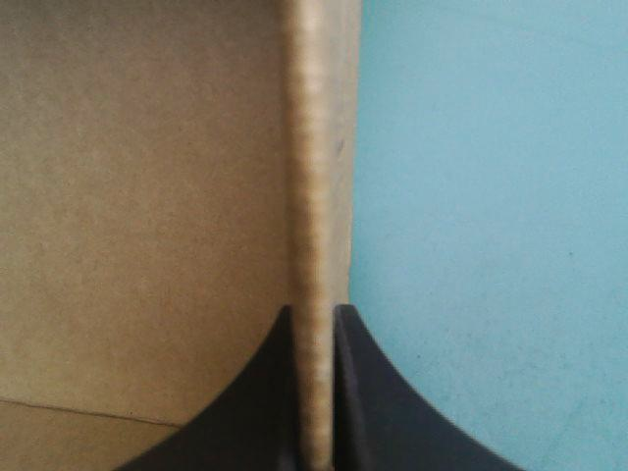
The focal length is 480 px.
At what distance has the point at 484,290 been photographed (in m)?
0.307

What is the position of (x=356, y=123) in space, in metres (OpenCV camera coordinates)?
(0.031, -0.064, 0.348)

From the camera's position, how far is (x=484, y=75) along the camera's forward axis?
353 mm

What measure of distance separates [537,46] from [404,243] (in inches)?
7.06

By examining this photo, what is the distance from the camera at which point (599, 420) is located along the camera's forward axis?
281mm

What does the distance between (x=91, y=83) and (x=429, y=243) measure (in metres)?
0.228

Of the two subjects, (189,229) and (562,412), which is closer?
(189,229)

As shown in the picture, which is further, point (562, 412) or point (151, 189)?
point (562, 412)

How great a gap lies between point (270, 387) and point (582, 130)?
0.329m

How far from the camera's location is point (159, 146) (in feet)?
0.521

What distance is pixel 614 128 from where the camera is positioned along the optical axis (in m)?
0.334

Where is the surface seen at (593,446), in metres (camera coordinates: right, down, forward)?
(0.159, 0.133, 0.277)

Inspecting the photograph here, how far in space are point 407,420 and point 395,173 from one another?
27.2 cm

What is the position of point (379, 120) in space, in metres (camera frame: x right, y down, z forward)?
(0.048, -0.066, 0.348)

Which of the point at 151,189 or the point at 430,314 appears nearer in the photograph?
the point at 151,189

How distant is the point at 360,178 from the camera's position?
1.100 ft

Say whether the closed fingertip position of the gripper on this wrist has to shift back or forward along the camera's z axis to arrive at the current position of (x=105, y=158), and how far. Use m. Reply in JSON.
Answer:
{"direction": "forward", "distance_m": 0.038}

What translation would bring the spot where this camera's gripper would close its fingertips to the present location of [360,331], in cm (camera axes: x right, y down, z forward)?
(0.9, -0.7, -2.0)

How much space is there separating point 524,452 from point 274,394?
260mm

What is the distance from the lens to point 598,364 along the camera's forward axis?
290 mm

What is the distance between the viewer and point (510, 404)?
287mm

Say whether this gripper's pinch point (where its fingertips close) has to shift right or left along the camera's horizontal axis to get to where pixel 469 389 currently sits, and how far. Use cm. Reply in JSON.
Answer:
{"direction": "right", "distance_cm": 9.2}

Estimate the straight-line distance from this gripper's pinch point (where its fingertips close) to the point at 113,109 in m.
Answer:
0.099

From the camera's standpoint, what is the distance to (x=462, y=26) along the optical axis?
36.6 centimetres

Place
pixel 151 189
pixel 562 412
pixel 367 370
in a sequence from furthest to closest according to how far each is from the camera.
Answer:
pixel 562 412, pixel 151 189, pixel 367 370

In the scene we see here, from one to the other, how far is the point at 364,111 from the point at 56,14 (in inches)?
9.09

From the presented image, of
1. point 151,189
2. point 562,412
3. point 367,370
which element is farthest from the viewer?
point 562,412
